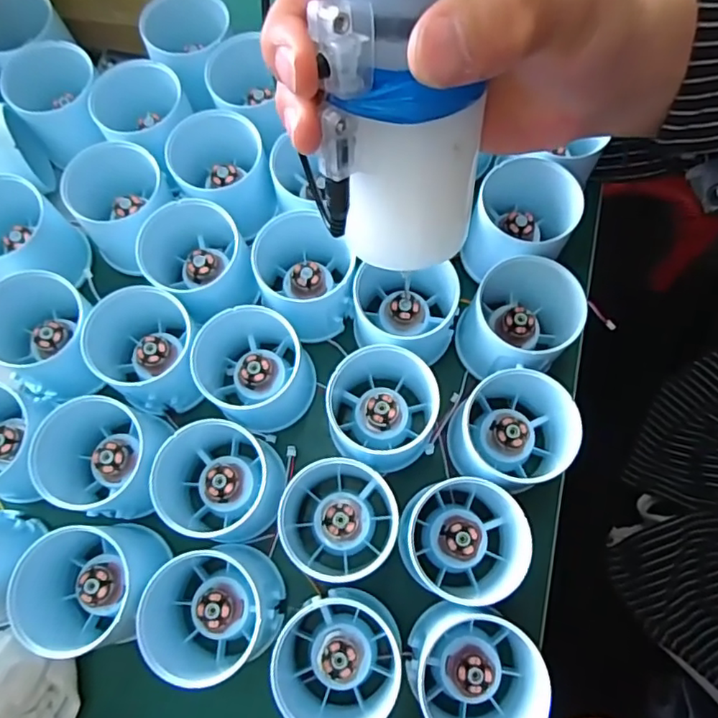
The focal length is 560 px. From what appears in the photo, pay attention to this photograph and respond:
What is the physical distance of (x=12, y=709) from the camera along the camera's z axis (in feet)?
0.81

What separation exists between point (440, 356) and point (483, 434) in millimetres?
54

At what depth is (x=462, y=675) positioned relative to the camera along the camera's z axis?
0.23 m

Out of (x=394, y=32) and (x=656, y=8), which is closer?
(x=394, y=32)

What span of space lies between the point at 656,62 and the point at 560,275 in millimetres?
93

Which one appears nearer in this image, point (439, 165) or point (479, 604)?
point (439, 165)

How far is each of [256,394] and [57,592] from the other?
0.437ft

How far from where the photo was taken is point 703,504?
0.43 metres

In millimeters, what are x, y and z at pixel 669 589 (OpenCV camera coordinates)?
(229, 170, 412)

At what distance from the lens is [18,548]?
257 millimetres

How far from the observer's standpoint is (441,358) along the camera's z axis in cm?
31.2

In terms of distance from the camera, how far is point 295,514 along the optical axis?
11.03 inches

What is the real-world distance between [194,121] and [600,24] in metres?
0.21

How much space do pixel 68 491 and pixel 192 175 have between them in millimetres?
192

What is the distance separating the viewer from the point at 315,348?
31.5cm

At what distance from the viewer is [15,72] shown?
321 millimetres

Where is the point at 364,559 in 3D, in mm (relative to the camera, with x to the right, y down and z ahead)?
(3, 100, 277)

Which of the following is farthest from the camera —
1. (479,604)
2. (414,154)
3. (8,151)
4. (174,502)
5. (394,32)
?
(8,151)

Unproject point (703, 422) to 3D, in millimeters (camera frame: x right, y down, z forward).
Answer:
(280, 52, 456)

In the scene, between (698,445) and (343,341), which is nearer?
(343,341)

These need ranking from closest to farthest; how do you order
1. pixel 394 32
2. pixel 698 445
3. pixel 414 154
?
pixel 394 32, pixel 414 154, pixel 698 445

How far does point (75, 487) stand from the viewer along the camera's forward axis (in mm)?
277

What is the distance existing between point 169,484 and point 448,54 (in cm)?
22.4
